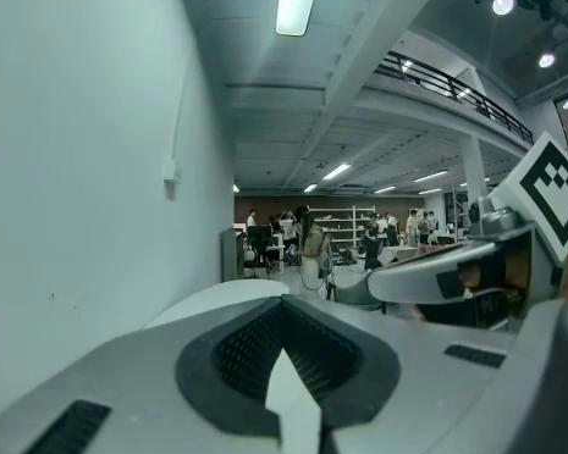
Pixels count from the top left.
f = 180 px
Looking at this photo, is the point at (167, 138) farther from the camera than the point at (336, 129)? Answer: no
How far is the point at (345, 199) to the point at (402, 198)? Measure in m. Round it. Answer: The direct distance between the point at (345, 199) and the point at (402, 198) works out to 1.7 m.
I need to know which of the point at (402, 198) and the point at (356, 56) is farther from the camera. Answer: Ranking the point at (402, 198) and the point at (356, 56) by depth, the farther comes out as the point at (402, 198).
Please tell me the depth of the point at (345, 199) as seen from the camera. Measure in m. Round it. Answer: Looking through the camera, the point at (345, 199) is about 5.1 m away.
